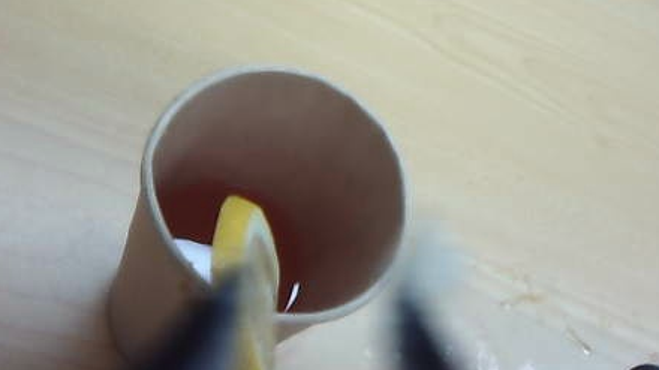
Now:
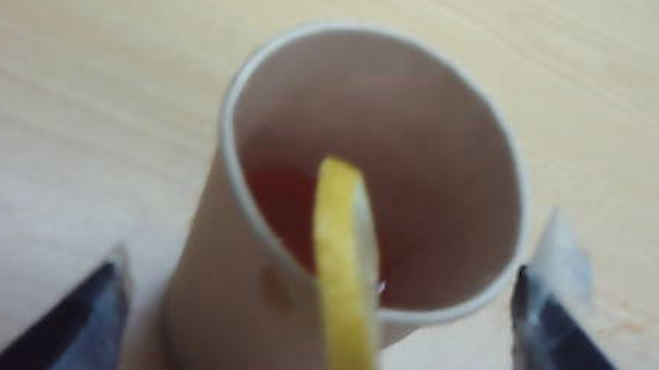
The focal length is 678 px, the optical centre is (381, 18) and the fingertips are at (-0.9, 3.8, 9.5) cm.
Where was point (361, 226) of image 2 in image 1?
[256, 254]
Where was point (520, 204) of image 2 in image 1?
[403, 216]
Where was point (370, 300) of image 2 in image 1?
[266, 317]
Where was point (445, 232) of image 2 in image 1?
[347, 235]
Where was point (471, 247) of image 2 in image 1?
[363, 251]
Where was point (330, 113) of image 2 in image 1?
[248, 137]
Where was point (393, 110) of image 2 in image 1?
[303, 133]
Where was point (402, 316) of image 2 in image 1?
[296, 318]
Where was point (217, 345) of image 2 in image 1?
[152, 337]
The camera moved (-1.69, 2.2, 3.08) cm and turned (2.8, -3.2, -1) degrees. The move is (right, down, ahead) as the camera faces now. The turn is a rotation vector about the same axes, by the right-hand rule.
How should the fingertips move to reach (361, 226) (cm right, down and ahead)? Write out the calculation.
Same point in image 1: (256, 254)
Lens distortion: small
Without the rotation = (256, 254) rotated by (-2.8, 3.2, 1) degrees = (288, 288)
Shift in x = 288 − 361 = -73 px
Pixels from centre = 288 − 381 = -93 px
Depth = (focal length × move right − pixels from centre × move ahead) ÷ shift = (678 × (-1.69) − (-93) × 3.08) ÷ (-73) = (-1145.82 − (-286.44)) ÷ (-73) = -859.38 ÷ (-73) = 11.8 cm
Right of the camera = (x − centre x) × depth ÷ focal length = (361 − 381) × 11.8 ÷ 678 = -0.3 cm
Down from the camera = (y − centre y) × depth ÷ focal length = (226 − 18) × 11.8 ÷ 678 = 3.6 cm
From the fingertips = (right, down, depth) − fingertips = (-0.3, 3.6, 11.8) − (-0.9, 3.8, 9.5) = (0.6, -0.2, 2.3) cm
Is that point where the fingertips would close? no
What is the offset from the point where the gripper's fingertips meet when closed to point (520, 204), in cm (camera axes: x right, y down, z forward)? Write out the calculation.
Same point in image 1: (403, 216)
Lens distortion: small
Without the rotation = (403, 216) rotated by (-2.8, 3.2, 1) degrees = (438, 254)
Shift in x = 438 − 520 = -82 px
Pixels from centre = 438 − 381 = 57 px
Depth = (focal length × move right − pixels from centre × move ahead) ÷ shift = (678 × (-1.69) − 57 × 3.08) ÷ (-82) = (-1145.82 − 175.56) ÷ (-82) = -1321.38 ÷ (-82) = 16.1 cm
Right of the camera = (x − centre x) × depth ÷ focal length = (520 − 381) × 16.1 ÷ 678 = 3.3 cm
Down from the camera = (y − centre y) × depth ÷ focal length = (204 − 18) × 16.1 ÷ 678 = 4.4 cm
From the fingertips = (right, down, depth) − fingertips = (3.3, 4.4, 16.1) − (-0.9, 3.8, 9.5) = (4.2, 0.6, 6.6) cm
Is that point where the fingertips would close? no
